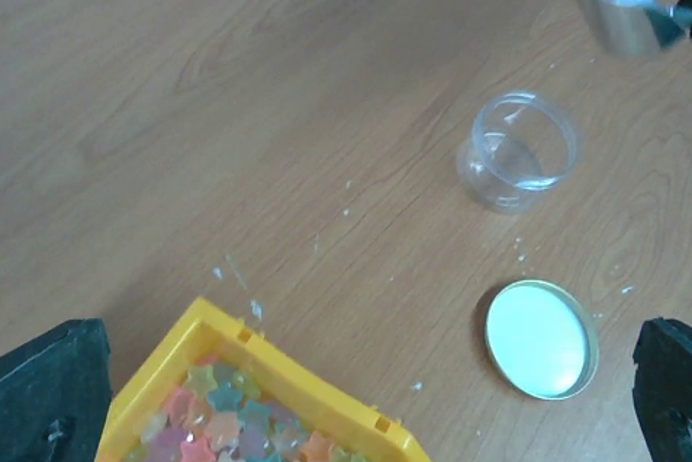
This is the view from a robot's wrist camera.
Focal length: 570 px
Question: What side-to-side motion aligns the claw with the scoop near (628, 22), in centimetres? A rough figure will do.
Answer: 14 right

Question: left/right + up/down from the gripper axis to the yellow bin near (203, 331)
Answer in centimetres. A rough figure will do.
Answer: 10 left and 16 down

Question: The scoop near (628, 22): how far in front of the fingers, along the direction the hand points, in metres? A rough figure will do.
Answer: 0.24

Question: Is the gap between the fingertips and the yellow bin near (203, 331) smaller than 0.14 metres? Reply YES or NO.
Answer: NO

